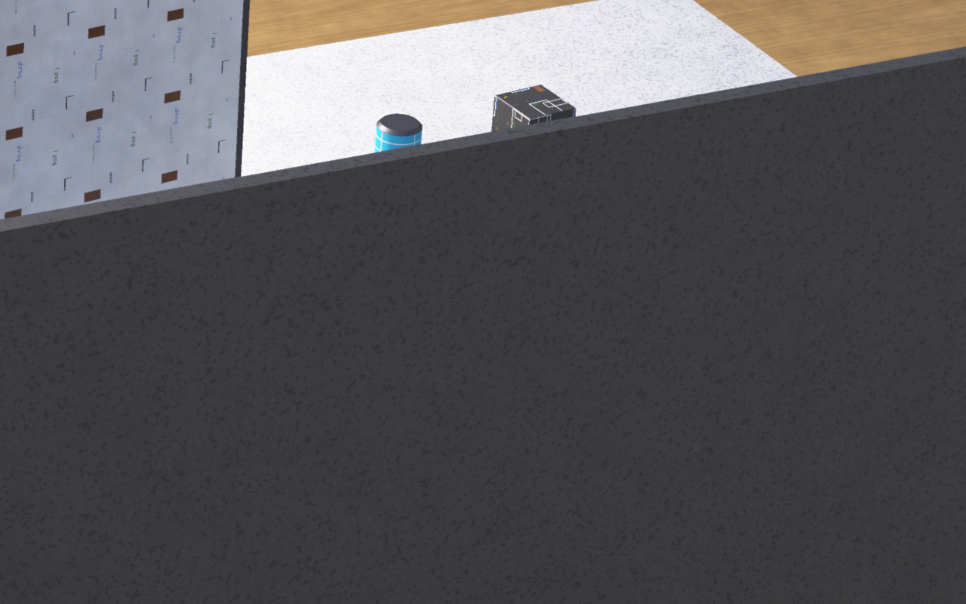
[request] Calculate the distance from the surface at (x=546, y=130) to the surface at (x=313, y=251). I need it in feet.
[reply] 0.8
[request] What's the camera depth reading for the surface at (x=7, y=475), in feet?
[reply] 9.7
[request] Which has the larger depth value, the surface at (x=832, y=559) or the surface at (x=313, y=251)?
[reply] surface at (x=832, y=559)
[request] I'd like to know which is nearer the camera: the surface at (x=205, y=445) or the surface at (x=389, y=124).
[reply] surface at (x=205, y=445)
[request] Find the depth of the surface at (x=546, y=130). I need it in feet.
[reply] 10.2
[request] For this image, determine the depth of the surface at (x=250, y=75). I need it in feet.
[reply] 14.1
